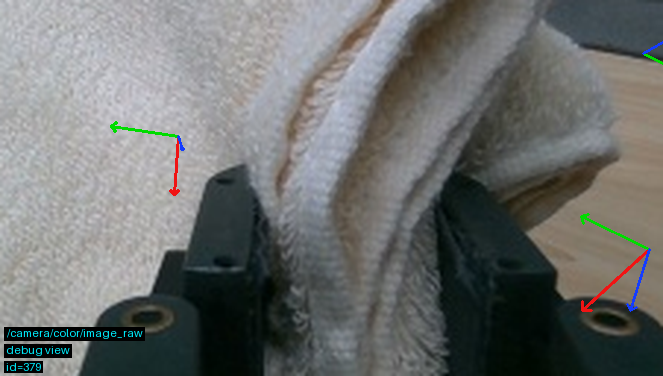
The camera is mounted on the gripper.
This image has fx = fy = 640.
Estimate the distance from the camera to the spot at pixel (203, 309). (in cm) 7.3 centimetres
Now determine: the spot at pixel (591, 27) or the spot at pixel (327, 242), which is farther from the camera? The spot at pixel (591, 27)
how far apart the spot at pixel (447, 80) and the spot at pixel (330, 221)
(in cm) 2.3 centimetres
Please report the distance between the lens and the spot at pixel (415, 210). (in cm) 8.0 centimetres
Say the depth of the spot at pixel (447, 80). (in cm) 7.9 centimetres
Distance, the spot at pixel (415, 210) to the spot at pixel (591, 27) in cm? 155.2 centimetres
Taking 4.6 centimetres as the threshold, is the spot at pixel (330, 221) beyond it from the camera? Yes
